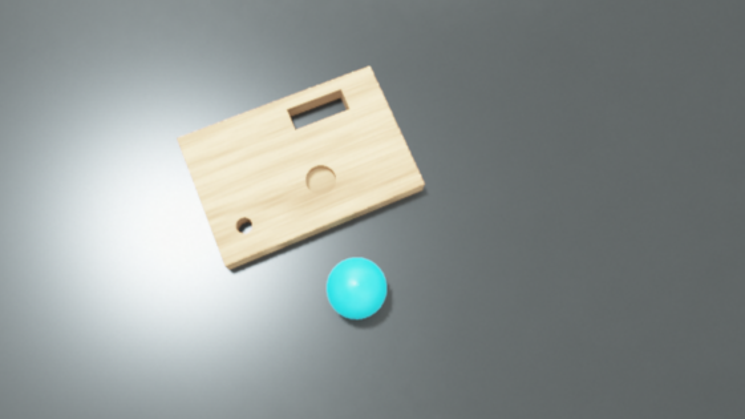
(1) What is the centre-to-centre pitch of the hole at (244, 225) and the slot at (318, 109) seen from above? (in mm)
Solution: 74
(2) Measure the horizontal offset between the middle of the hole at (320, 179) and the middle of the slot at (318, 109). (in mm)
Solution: 39
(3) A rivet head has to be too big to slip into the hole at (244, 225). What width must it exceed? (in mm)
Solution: 9
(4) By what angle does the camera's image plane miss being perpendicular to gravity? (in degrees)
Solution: 14
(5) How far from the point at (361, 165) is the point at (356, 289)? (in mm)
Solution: 69
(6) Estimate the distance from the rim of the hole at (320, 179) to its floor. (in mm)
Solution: 7
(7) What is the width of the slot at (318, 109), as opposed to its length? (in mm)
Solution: 13
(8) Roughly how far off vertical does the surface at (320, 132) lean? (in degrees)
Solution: 90
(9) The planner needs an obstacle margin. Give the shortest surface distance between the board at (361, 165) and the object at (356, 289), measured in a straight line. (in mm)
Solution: 21
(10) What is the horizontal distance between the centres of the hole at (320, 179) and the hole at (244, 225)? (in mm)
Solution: 46
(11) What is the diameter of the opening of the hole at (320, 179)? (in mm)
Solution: 16
